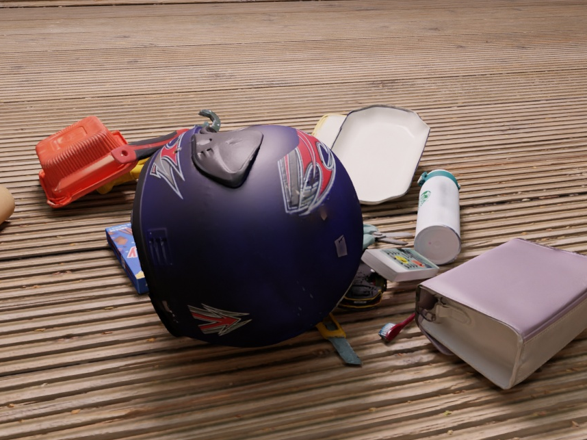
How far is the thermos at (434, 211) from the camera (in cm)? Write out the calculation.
Opposite edges: (437, 169), (436, 264)
Actual size parallel to the image plane ≈ 15.0 cm
Size in pixels = √((437 − 436)² + (264 − 169)²) = 95 px
Focal length ≈ 630 px
Depth = focal length × actual size ÷ size in pixels = 630 × 15.0 ÷ 95 = 99.5 cm
